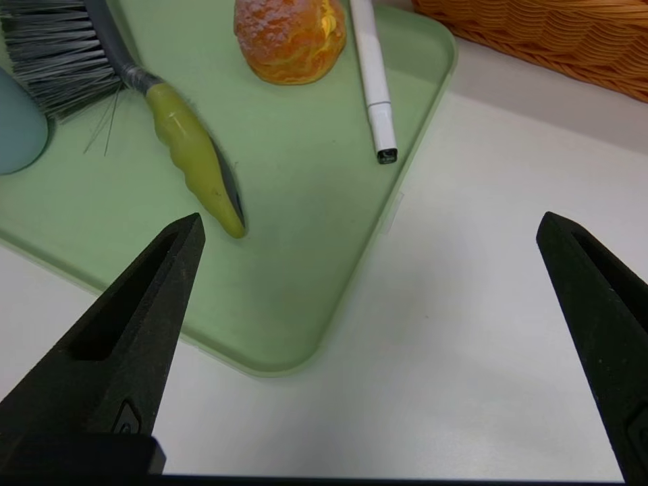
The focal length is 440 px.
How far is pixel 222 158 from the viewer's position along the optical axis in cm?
28.2

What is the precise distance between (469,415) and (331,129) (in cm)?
19.7

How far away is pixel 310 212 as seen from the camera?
0.281 m

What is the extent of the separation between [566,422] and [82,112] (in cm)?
37.5

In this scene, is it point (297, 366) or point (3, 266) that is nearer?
point (297, 366)

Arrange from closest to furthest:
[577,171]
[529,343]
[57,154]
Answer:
[529,343], [577,171], [57,154]

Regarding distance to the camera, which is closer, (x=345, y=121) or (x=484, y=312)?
(x=484, y=312)

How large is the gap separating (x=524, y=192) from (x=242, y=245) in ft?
0.592

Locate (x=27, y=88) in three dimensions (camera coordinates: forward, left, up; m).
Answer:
(0.297, 0.200, 0.104)

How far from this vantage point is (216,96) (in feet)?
1.040

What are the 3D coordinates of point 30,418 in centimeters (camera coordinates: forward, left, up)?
(6.2, 4.2, -2.5)

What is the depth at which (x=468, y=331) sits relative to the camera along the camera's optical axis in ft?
0.817

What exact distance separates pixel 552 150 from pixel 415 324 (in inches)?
5.73

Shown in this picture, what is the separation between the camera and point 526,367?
240 mm

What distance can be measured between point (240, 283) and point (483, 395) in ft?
0.505

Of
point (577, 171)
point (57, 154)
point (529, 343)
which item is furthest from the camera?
point (57, 154)

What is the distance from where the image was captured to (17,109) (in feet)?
0.953

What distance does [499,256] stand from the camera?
26.1cm

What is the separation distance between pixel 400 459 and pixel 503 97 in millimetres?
239

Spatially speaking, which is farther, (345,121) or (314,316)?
(345,121)

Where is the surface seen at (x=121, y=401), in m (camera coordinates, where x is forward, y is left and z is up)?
(0.072, 0.033, -0.026)

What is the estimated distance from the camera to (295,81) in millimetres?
308

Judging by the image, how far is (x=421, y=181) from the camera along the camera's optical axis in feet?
0.925
